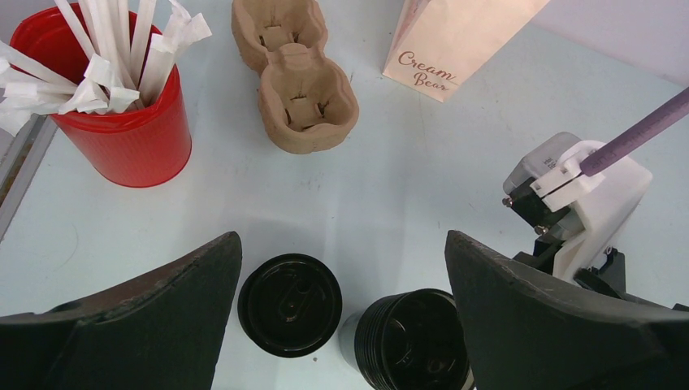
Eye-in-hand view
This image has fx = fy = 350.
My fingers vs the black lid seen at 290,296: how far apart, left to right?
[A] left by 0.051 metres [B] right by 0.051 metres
[A]
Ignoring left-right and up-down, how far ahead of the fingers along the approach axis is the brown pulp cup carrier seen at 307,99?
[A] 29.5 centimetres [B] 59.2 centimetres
[A]
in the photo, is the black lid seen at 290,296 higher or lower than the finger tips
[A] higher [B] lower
[B]
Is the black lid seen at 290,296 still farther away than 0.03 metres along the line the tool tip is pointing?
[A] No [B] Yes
[B]
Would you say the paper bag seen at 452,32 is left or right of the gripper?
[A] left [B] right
[B]
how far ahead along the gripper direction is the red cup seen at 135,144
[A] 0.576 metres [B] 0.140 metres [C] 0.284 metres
[B]
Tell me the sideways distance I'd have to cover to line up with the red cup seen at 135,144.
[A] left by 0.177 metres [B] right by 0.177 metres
[A]
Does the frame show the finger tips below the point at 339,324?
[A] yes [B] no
[B]
